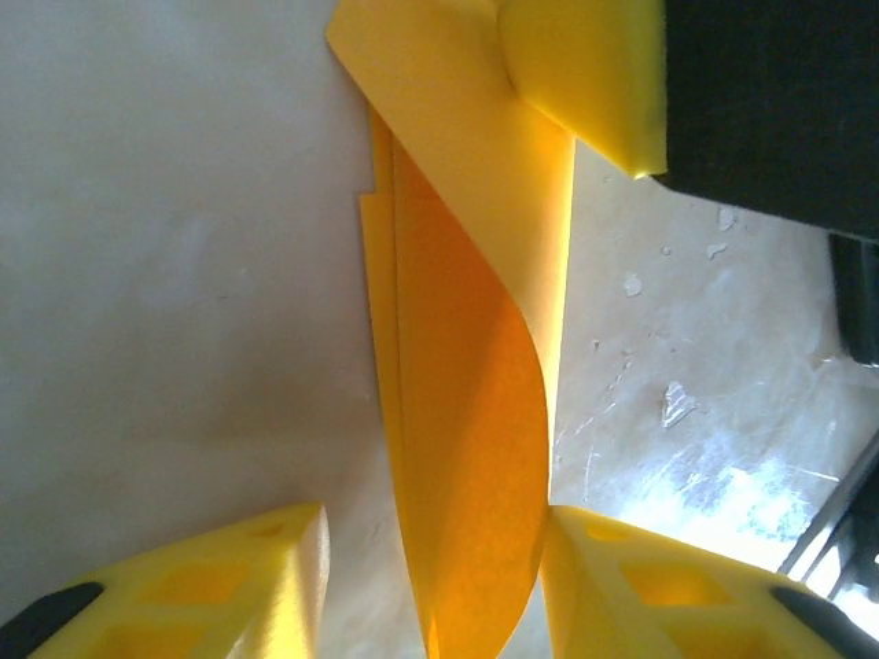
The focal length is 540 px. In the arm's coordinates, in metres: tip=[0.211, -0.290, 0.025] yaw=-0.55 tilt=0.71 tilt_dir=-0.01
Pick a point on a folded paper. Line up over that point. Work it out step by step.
Folded paper: at (467, 345)
Going straight down, the gripper lands at: (424, 524)
Offset right in the image: about 0.007 m
Offset up in the image: about 0.032 m
Image right, in the arm's axes = (cos(yaw), sin(yaw)) = (cos(-0.55), sin(-0.55)) = (0.853, -0.523)
Image up, in the arm's axes = (-sin(yaw), cos(yaw)) = (0.523, 0.853)
Move = offset right * image right + offset up * image up = 0.007 * (0.853, -0.523) + 0.032 * (0.523, 0.853) = (0.023, 0.024) m
New position = tip + move = (0.211, -0.290) + (0.023, 0.024) = (0.234, -0.266) m
Distance to move = sqrt(0.023^2 + 0.024^2) = 0.033 m
Lined up to begin with (within 0.02 m)? 0.033 >= 0.02, so no
